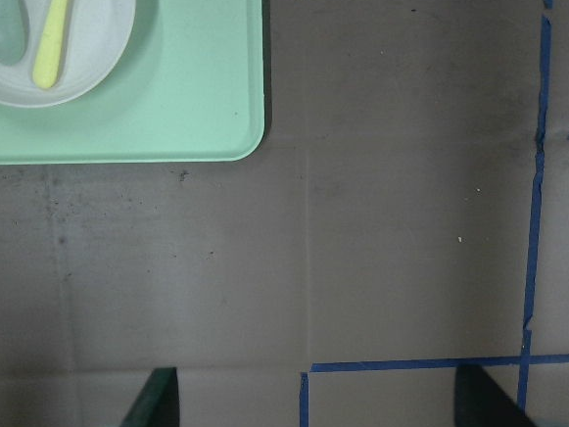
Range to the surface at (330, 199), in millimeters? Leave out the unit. 451
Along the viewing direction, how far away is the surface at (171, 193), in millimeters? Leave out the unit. 444
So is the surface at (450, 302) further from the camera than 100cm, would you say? nope
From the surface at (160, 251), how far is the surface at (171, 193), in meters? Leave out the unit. 0.060
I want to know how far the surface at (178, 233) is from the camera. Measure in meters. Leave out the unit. 0.451
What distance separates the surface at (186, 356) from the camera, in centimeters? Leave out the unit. 47.4
